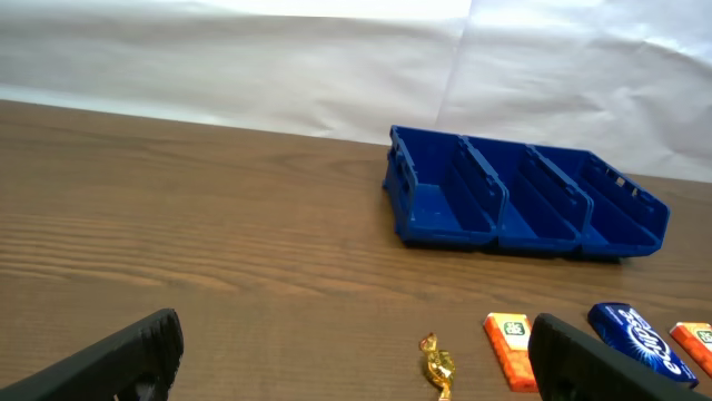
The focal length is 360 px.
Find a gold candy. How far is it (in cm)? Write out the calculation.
Pixel: (438, 361)
Opposite edges: (425, 373), (452, 360)
Apparent span = √((452 − 425)² + (373 − 360)²) = 30 px
Real span ≈ 2.3 cm
Distance from the camera = focal length × real span ÷ apparent span = 360 × 2.3 ÷ 30 = 27.6 cm
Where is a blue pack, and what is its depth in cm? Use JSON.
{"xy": [624, 330], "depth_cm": 30.7}
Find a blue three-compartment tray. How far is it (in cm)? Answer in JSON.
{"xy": [485, 193], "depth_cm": 40.1}
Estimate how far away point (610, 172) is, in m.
0.463
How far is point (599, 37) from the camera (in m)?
0.547
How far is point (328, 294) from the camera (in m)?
0.322
